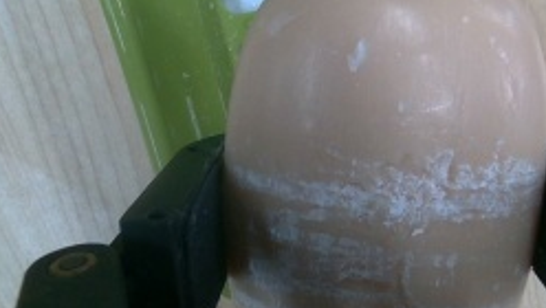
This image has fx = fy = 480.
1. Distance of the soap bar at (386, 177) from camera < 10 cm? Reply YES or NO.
YES
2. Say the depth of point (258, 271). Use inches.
~2.9 in
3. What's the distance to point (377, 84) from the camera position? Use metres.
~0.060 m
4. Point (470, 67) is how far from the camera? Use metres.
~0.059 m
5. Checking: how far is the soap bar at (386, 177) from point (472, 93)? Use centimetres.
~1.6 cm
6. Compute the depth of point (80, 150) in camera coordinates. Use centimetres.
~15.8 cm
